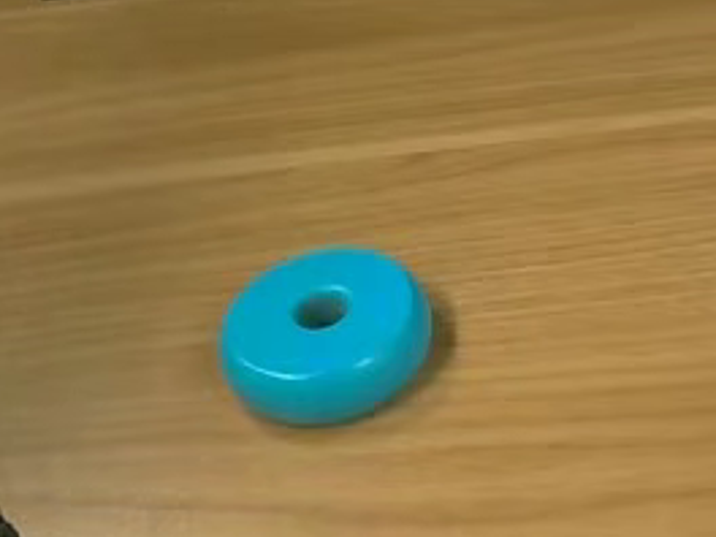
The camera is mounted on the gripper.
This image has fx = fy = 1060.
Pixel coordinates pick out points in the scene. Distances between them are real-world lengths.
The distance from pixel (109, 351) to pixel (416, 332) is 10.7 cm.
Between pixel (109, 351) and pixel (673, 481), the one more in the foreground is pixel (673, 481).
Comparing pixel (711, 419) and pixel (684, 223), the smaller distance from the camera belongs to pixel (711, 419).
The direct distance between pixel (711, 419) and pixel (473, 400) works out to 6.8 cm.
